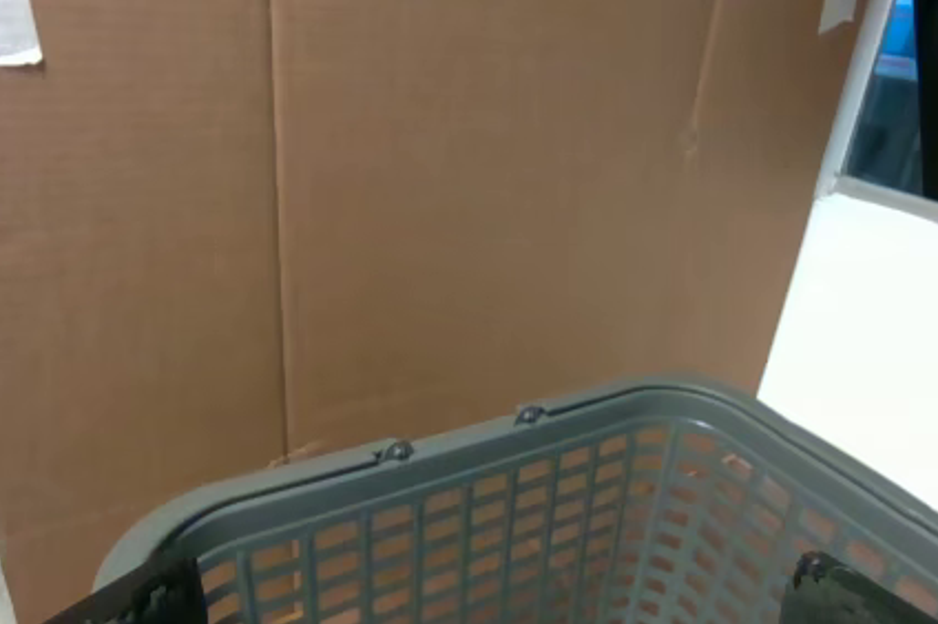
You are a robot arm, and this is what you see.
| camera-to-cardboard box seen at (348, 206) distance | 0.48 meters |
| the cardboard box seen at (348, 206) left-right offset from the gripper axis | Left by 0.10 meters |
